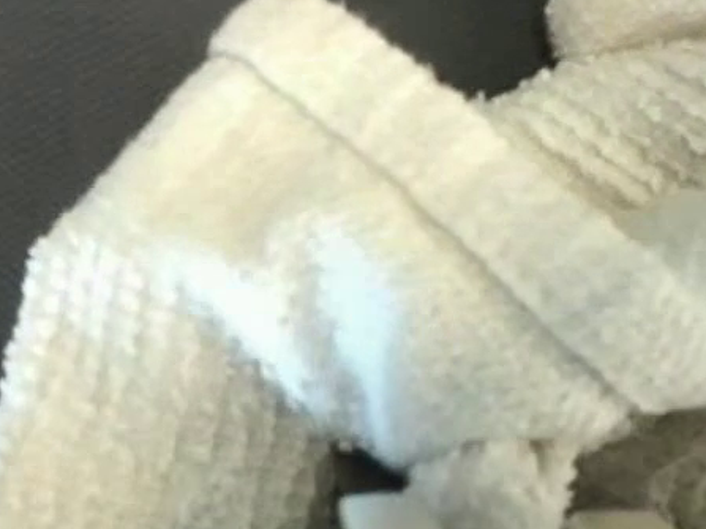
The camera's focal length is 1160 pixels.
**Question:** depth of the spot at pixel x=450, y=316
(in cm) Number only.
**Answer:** 13.5

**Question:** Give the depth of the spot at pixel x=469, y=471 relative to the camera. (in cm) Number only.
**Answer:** 13.2

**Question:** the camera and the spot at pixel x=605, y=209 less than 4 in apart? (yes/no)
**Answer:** No

